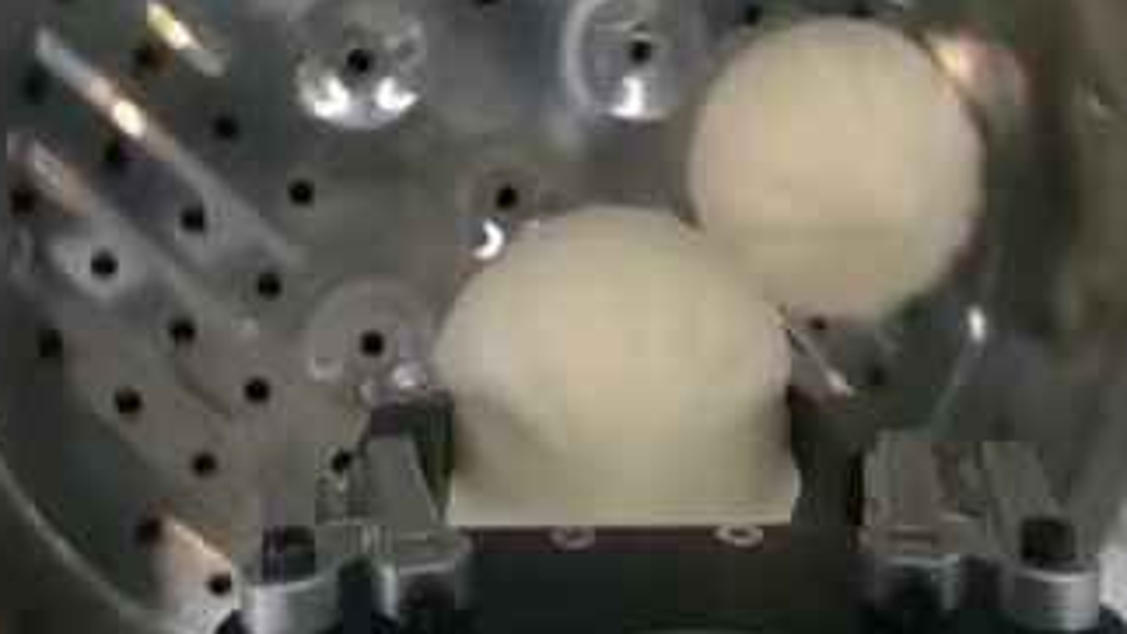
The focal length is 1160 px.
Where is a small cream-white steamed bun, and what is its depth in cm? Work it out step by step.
Location: (834, 138)
Endpoints: (732, 61), (947, 266)
Span in pixels = √((947 − 732)² + (266 − 61)²) = 297 px
True span ≈ 7.2 cm
Depth = focal length × true span ÷ span in pixels = 1160 × 7.2 ÷ 297 = 28.1 cm
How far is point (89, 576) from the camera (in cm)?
28.4
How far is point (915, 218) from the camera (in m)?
0.268
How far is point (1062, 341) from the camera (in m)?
0.295
